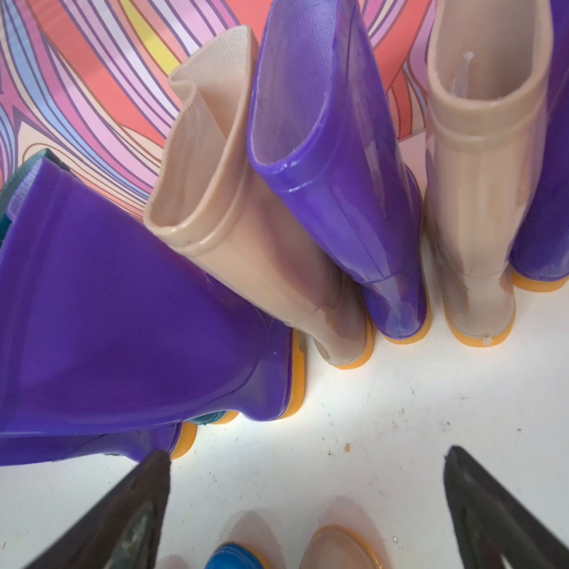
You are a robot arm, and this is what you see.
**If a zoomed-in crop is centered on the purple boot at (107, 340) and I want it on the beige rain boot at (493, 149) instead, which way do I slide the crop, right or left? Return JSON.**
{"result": "right"}

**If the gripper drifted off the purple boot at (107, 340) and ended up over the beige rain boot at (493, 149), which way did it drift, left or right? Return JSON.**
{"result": "right"}

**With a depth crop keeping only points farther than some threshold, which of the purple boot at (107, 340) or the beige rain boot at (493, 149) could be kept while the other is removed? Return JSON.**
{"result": "the purple boot"}

